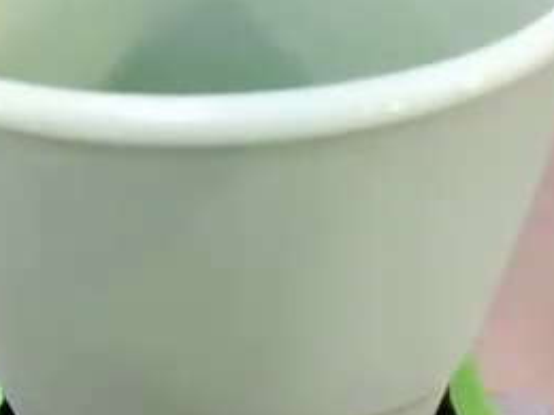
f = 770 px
Please tell me the depth of the spot at pixel (250,56) as seen from the camera. Approximately 5 inches.
What's the distance to the spot at pixel (30,292) from the camera position? Estimated at 3 inches.
depth of the spot at pixel (118,216) 2 inches.
Give me the depth of the spot at pixel (241,337). 3 inches, roughly.
the camera and the spot at pixel (169,318) more than 5.3 inches apart? no
Say whether the spot at pixel (256,316) is located less than 1 inch from the camera that shot this. no
